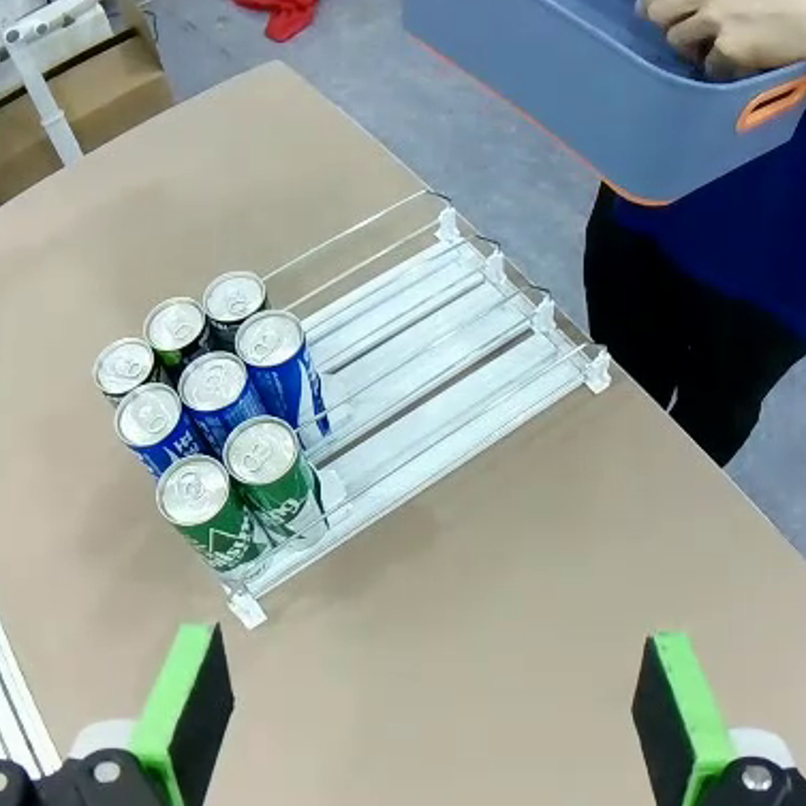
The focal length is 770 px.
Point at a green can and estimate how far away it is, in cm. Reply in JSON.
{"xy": [281, 488], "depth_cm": 51.3}
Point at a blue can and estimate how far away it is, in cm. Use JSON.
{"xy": [272, 341], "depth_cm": 55.4}
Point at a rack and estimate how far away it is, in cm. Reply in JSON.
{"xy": [437, 355], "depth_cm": 69.9}
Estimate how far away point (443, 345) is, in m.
0.704
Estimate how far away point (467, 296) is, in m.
0.731
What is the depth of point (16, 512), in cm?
65.7
